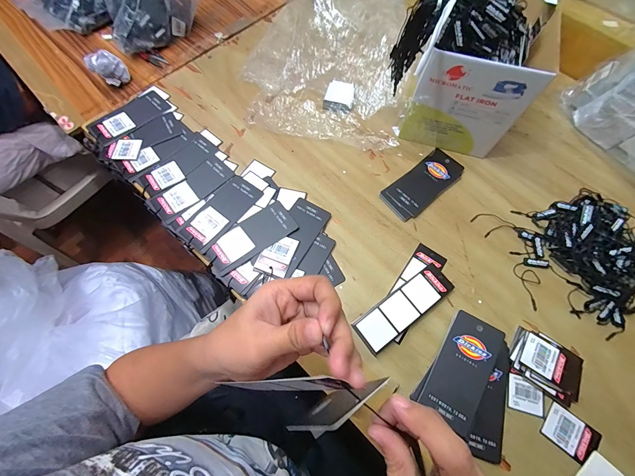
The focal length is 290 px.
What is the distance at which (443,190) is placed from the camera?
0.39m

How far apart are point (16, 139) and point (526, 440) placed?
1.17 meters

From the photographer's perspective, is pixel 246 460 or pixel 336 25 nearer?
pixel 246 460

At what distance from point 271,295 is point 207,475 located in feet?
0.54

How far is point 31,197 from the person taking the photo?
88.7cm

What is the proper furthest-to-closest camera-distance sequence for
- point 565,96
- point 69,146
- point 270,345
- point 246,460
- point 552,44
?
1. point 69,146
2. point 565,96
3. point 552,44
4. point 246,460
5. point 270,345

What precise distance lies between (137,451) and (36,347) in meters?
0.68

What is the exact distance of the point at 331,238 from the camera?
358 millimetres

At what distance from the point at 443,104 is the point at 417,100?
3.1 centimetres

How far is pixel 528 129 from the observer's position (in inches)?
16.85

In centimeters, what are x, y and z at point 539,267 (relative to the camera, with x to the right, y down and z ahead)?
(27.1, 3.5, 34.8)

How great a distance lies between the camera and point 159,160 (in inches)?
15.35

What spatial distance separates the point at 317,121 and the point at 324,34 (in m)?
0.11

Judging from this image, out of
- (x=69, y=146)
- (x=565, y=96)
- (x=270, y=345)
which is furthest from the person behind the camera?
(x=69, y=146)

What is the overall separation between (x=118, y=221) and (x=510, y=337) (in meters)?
1.65

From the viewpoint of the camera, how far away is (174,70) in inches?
18.54

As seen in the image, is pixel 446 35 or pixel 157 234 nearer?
pixel 446 35

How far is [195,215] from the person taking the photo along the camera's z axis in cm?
35.9

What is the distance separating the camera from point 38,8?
51.5 centimetres

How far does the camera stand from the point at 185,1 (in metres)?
0.49

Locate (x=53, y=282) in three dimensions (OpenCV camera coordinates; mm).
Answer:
(-722, 122, 784)

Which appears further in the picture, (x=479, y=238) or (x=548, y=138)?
(x=548, y=138)

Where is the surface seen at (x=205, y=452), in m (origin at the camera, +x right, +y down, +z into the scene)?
(-0.097, 0.185, 0.246)
